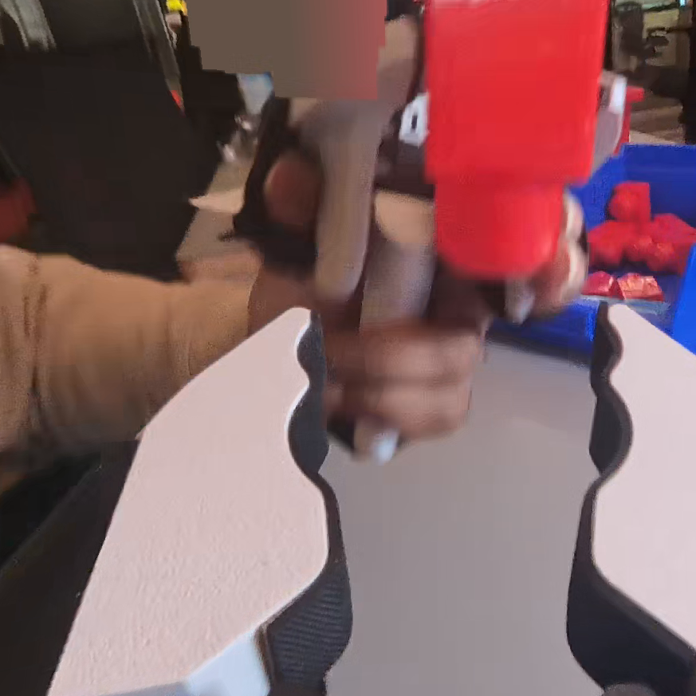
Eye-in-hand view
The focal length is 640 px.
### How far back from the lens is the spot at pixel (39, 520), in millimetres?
about 397 millimetres

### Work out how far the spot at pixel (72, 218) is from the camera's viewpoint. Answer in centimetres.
about 122.8 centimetres

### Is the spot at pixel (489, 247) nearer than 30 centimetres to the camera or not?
yes

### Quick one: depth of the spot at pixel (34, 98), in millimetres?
about 1228 millimetres

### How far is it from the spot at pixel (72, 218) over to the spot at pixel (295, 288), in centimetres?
about 111.2 centimetres

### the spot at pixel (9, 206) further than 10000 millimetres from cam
no

